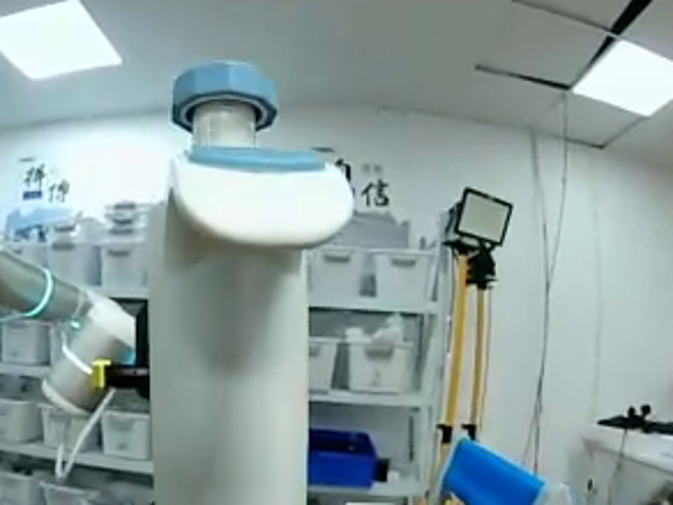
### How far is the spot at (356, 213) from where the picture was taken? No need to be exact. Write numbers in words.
Two hundred eighty-three centimetres

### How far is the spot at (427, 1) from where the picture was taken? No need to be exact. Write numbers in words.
One hundred ninety-seven centimetres

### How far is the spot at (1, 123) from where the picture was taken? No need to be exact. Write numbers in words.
Two hundred eighty-two centimetres

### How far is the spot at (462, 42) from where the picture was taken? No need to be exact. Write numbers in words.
Two hundred twenty-five centimetres

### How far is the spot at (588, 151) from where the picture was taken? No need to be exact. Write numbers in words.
Three hundred seven centimetres

